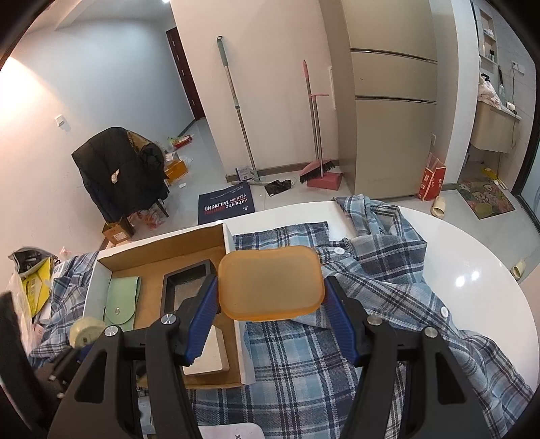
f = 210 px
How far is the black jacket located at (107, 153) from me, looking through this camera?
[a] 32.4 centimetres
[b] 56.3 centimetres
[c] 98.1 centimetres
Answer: [c]
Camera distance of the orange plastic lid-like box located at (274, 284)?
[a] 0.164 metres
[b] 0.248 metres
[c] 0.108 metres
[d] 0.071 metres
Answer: [c]
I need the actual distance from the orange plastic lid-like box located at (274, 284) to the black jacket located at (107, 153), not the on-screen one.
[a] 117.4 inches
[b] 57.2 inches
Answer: [b]
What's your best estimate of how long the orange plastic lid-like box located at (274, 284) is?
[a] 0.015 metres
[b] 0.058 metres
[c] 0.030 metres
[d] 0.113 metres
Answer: [b]
